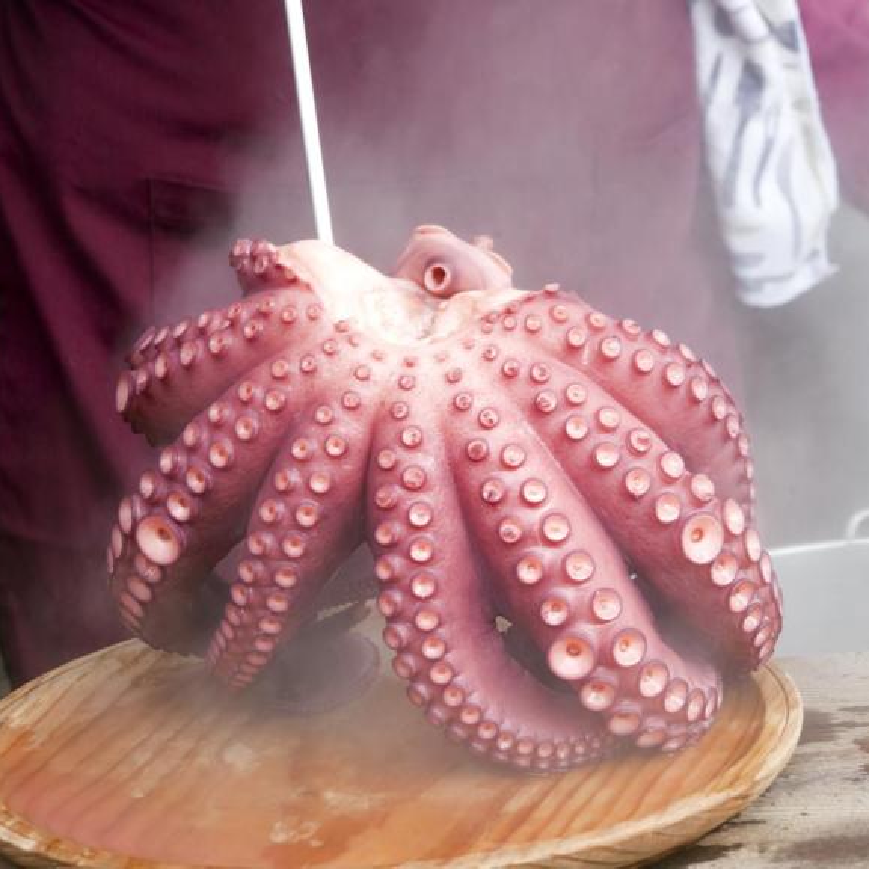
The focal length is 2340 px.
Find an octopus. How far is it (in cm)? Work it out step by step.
Pixel: (450, 495)
Edges: (116, 388), (779, 611)
Apparent span = √((779 - 116)² + (611 - 388)²) = 699 px
Real span ≈ 27.4 cm
Distance = focal length × real span / apparent span = 2340 × 27.4 / 699 = 91.7 cm
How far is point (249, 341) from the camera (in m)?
0.93
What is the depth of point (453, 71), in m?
1.28
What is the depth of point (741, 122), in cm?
132.0
